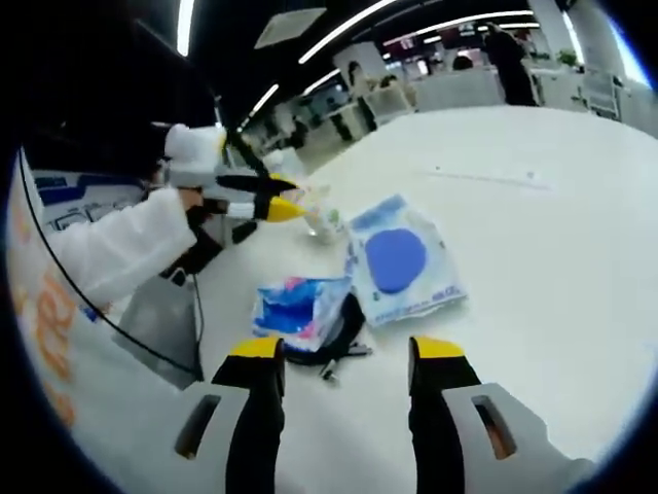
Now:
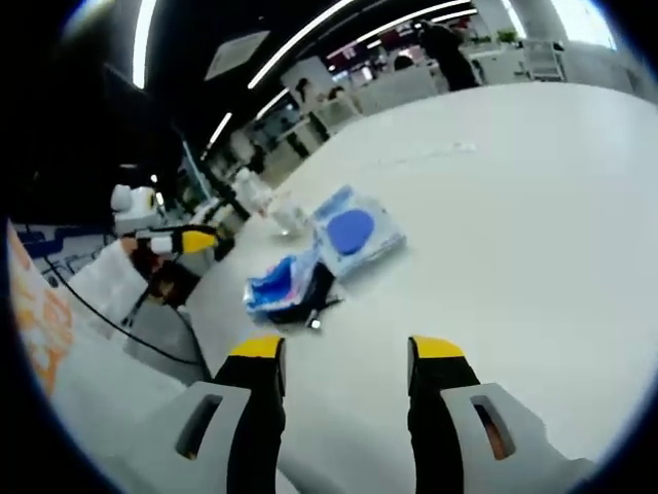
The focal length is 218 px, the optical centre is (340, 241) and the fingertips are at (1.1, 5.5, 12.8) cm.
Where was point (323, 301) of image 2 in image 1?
[347, 349]
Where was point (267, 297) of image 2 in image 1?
[280, 322]
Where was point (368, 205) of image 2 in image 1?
[422, 228]
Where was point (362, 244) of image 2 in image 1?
[409, 283]
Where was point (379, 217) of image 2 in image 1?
[435, 251]
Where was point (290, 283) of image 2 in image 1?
[311, 319]
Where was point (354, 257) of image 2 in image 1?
[396, 300]
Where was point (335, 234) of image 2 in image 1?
[376, 258]
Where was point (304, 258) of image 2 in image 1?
[333, 291]
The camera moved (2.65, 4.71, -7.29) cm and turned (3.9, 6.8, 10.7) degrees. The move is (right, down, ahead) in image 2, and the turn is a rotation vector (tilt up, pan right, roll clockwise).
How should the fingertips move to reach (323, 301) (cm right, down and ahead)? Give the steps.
In image 1: (347, 349)
Lens distortion: too large to triangulate
Estimated depth ≈ 27.4 cm
Right of the camera ≈ -2.2 cm
Down from the camera ≈ 7.7 cm
From the fingertips = (right, down, depth) - fingertips = (-2.2, 7.7, 27.4) - (1.1, 5.5, 12.8) = (-3.3, 2.2, 14.6) cm
If I closed now, would that point be between the fingertips? no
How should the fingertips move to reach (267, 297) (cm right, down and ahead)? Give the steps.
In image 1: (280, 322)
Lens distortion: small
Corrected for the turn = (280, 322) rotated by (-3.9, -6.8, -10.7) degrees = (268, 356)
Parallax in y = 356 - 297 = 59 px
Pixels from centre = 356 - 241 = 115 px
Depth = (focal length * move down - pixels from centre * move ahead) / parallax = (218 * 4.71 - 115 * (-7.29)) / 59 = (1026.78 - (-838.35)) / 59 = 1865.13 / 59 = 31.6 cm
Right of the camera ≈ -11.2 cm
Down from the camera ≈ 8.7 cm
From the fingertips = (right, down, depth) - fingertips = (-11.2, 8.7, 31.6) - (1.1, 5.5, 12.8) = (-12.3, 3.2, 18.8) cm
If I closed now, would that point be between the fingertips? no
